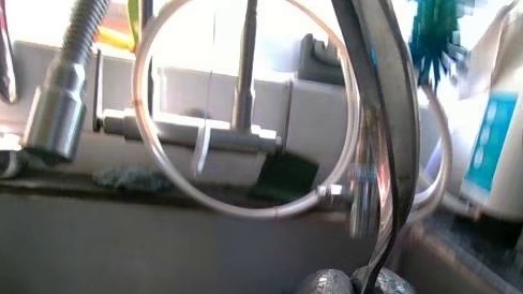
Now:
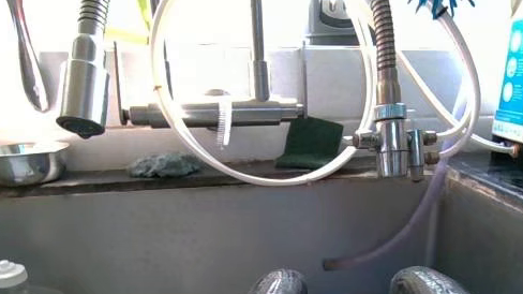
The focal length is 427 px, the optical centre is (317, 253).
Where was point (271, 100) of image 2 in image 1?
[251, 131]
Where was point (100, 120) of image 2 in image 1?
[68, 153]
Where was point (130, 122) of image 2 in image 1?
[103, 130]
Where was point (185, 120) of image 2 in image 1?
[161, 138]
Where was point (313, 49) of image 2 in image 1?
[300, 86]
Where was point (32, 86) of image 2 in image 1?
[2, 76]
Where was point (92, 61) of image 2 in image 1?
[70, 91]
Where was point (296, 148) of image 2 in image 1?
[270, 180]
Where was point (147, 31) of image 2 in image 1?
[134, 43]
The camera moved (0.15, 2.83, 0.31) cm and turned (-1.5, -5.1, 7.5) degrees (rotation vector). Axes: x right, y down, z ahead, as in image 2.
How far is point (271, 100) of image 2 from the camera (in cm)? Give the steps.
In image 1: (251, 131)
Lens distortion: small
Corrected for the turn = (251, 131) rotated by (1.5, 5.1, -7.5) degrees = (273, 127)
Disparity in y = 127 − 100 = 27 px
Pixels from centre = 127 − 253 = -126 px
Depth = (focal length × move down − pixels from centre × move ahead) ÷ disparity = (427 × 2.83 − (-126) × 0.31) ÷ 27 = (1208.41 − (-39.06)) ÷ 27 = 1247.47 ÷ 27 = 46.2 cm
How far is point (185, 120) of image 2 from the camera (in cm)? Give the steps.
In image 1: (161, 138)
Lens distortion: small
Corrected for the turn = (161, 138) rotated by (1.5, 5.1, -7.5) degrees = (188, 148)
Disparity in y = 148 − 120 = 28 px
Pixels from centre = 148 − 253 = -105 px
Depth = (focal length × move down − pixels from centre × move ahead) ÷ disparity = (427 × 2.83 − (-105) × 0.31) ÷ 28 = (1208.41 − (-32.55)) ÷ 28 = 1240.96 ÷ 28 = 44.3 cm
